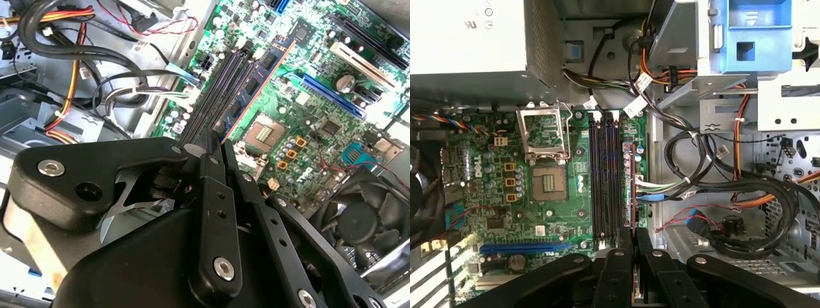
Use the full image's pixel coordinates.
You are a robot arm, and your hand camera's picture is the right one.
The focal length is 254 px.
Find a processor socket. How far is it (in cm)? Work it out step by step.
Pixel: (550, 183)
Endpoints: (532, 184), (566, 183)
Size in the image = sqrt((566 - 532)^2 + (184 - 183)^2) = 34 px
Physical size: about 4.0 cm
Distance = focal length * physical size / size in the image = 254 * 4.0 / 34 = 29.9 cm
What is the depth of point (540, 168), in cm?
30.1
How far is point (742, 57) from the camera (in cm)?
15.2
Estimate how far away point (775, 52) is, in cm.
14.6
